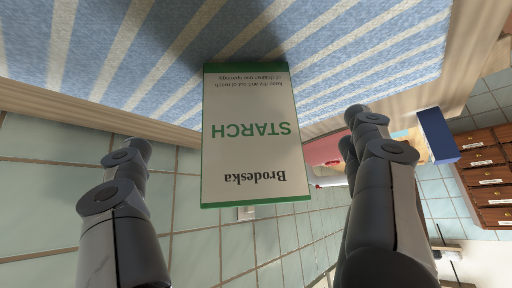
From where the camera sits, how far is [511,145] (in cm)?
111.6

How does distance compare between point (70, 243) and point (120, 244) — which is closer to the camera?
point (120, 244)

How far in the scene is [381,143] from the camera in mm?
75

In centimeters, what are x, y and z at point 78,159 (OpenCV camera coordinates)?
(-35.0, 3.1, 35.9)

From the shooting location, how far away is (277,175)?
0.171 meters

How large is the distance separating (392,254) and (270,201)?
5.05 inches

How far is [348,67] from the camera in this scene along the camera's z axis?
23.6cm

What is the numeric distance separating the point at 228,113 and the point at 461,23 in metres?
0.291

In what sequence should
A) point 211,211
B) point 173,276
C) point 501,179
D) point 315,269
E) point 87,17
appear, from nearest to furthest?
point 87,17
point 173,276
point 211,211
point 315,269
point 501,179

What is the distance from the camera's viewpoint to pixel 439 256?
1.342 meters

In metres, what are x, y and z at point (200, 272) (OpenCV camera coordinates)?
(-0.145, 0.336, 0.476)

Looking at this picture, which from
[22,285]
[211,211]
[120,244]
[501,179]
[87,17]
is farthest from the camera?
[501,179]

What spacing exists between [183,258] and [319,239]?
801 millimetres

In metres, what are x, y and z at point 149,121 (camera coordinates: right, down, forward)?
(-0.220, -0.047, 0.376)

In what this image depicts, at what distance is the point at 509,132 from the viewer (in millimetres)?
1131

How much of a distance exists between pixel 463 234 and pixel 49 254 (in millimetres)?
2214

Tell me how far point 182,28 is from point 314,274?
42.20 inches

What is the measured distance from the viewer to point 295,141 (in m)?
0.183

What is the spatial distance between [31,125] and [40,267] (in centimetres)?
24.0

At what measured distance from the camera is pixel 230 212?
60.0 cm

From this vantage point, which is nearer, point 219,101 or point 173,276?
point 219,101

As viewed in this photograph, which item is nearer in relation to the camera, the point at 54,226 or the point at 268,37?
the point at 268,37

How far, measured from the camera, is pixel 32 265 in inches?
11.26
